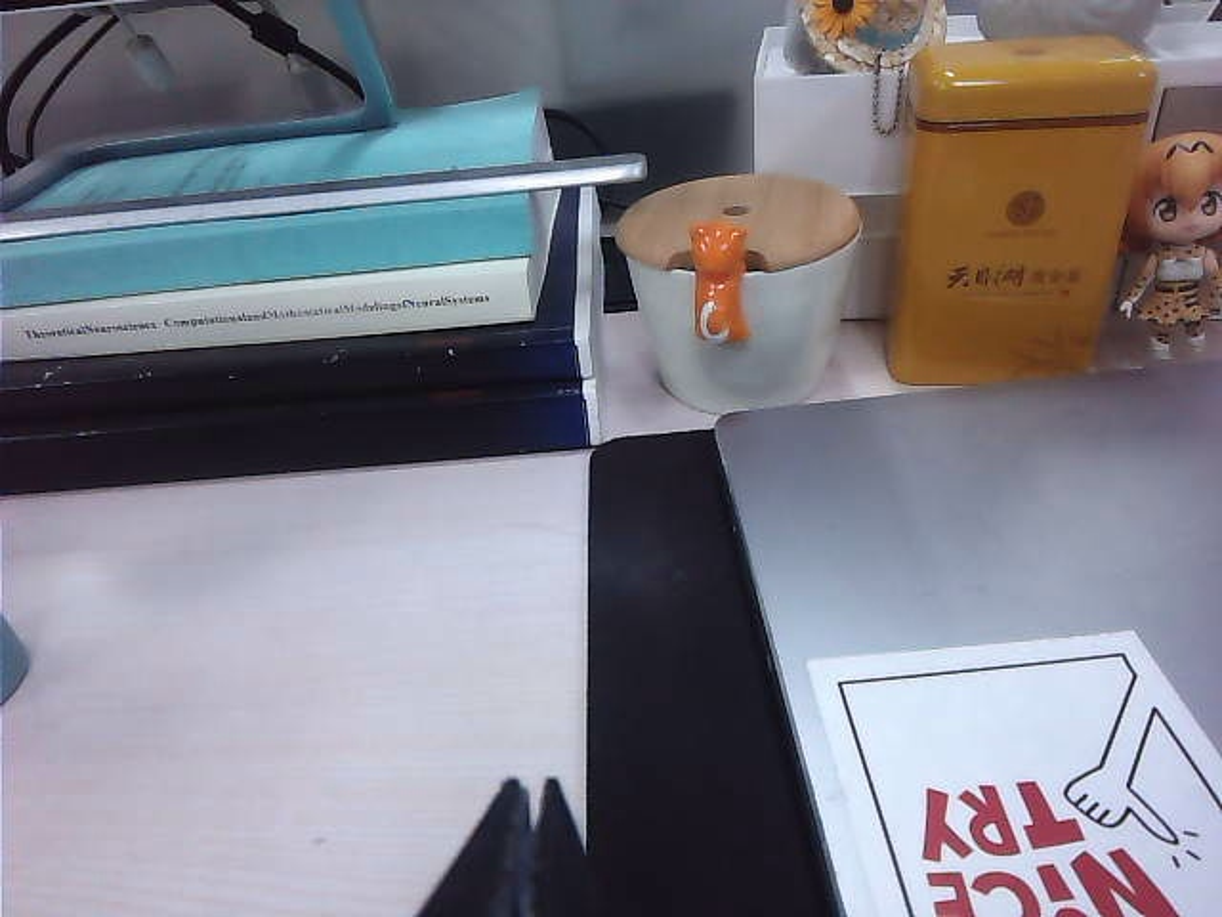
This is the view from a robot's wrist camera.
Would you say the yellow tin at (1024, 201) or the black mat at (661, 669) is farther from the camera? The yellow tin.
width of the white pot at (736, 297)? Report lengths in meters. Approx. 0.088 m.
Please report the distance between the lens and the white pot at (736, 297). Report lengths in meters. Approx. 0.338 m.
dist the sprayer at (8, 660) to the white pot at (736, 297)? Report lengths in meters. Approx. 0.287 m.
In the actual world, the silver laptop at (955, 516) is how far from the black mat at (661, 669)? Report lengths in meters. Approx. 0.114 m.
